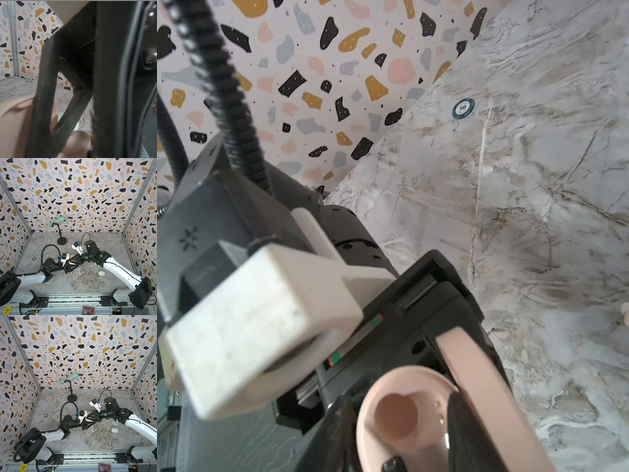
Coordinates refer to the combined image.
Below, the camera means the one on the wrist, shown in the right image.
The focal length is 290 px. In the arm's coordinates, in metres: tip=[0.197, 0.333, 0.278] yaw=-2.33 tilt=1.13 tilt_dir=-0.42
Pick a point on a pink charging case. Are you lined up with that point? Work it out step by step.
Pink charging case: pixel (410, 420)
Where the gripper would land, going straight down: (395, 409)
Gap right in the picture ≈ 0.002 m
Gap up in the picture ≈ -0.004 m
Picture right, in the arm's axes = (cos(yaw), sin(yaw)) = (cos(-2.33), sin(-2.33)) = (-0.688, -0.725)
Picture up, in the arm's axes = (-sin(yaw), cos(yaw)) = (0.725, -0.688)
Move = gap right * picture right + gap up * picture up = 0.002 * (-0.688, -0.725) + (-0.004) * (0.725, -0.688) = (-0.004, 0.001) m
New position = tip + move = (0.197, 0.333) + (-0.004, 0.001) = (0.193, 0.334) m
Length of the move = sqrt((-0.004)^2 + 0.001^2) = 0.004 m
Lined up (within 0.02 m)? 0.004 < 0.02, so yes
